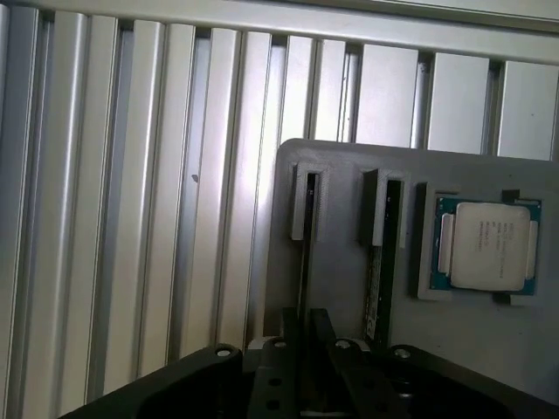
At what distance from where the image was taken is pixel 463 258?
6.48 inches

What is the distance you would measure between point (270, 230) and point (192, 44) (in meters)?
0.11

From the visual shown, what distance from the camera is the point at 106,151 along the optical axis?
0.588 feet

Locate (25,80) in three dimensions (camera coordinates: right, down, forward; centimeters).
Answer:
(-13.1, -6.9, 17.6)

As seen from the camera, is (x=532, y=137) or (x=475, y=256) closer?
(x=475, y=256)

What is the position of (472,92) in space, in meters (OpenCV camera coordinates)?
(0.106, -0.066, 0.186)

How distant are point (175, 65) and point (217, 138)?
4.4cm

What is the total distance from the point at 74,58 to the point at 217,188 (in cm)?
10.0

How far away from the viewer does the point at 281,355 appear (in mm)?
101

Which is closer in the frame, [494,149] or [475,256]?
[475,256]

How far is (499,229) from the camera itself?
16.5 cm

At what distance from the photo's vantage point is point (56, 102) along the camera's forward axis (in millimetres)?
177

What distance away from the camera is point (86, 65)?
0.585 feet

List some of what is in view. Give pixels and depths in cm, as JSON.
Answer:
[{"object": "slotted grey holder", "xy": [341, 167], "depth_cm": 17.6}, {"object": "ram", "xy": [307, 261], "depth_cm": 16.3}, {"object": "processor chip", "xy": [488, 244], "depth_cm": 16.5}]

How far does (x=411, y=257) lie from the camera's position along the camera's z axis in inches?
6.95

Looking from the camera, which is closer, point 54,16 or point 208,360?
point 208,360

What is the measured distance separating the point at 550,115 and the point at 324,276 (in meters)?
0.15

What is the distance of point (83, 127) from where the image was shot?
17.9cm
